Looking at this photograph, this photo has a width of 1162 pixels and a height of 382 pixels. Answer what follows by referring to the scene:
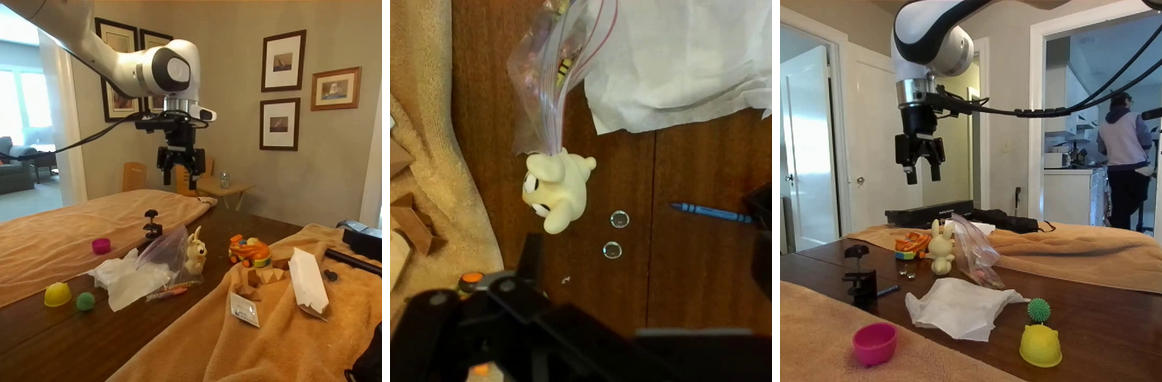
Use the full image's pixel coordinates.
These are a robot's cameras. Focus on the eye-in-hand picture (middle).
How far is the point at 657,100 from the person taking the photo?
35.9cm

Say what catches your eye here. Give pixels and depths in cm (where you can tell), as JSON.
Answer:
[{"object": "clear zip bag", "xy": [548, 79]}, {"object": "rumpled orange towel", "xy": [421, 64], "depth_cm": 34.4}, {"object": "blue crayon", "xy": [709, 212], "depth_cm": 39.3}]

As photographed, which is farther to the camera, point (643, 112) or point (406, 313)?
point (643, 112)

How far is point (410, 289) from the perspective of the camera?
0.41 meters

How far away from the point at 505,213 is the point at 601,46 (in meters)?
0.19

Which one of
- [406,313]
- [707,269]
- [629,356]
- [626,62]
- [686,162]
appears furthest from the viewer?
[707,269]

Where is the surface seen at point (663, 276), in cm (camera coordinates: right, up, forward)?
(8.8, -9.1, 41.5)

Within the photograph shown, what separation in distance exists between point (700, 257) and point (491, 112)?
25.9cm

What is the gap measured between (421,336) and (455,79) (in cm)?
32.0

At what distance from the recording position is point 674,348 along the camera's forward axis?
0.09 meters

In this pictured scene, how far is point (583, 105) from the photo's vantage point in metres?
0.37

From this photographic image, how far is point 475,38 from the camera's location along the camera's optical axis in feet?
1.18

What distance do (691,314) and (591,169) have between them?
0.20 meters

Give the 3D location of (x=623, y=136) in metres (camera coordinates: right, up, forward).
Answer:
(0.041, 0.053, 0.379)

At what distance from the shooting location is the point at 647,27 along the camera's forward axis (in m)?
0.35

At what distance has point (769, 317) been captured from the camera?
42.3cm

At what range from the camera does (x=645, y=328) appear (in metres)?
0.43
